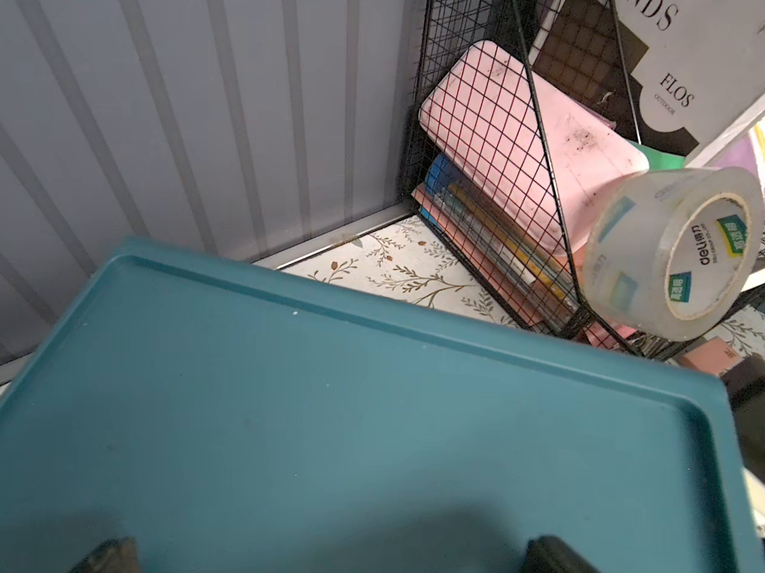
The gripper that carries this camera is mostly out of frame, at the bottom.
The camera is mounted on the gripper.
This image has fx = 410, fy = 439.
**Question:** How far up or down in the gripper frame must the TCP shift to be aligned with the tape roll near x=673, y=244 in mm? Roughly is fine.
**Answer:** Up 16 millimetres.

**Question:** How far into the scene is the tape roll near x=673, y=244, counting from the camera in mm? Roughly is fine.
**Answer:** 254 millimetres.

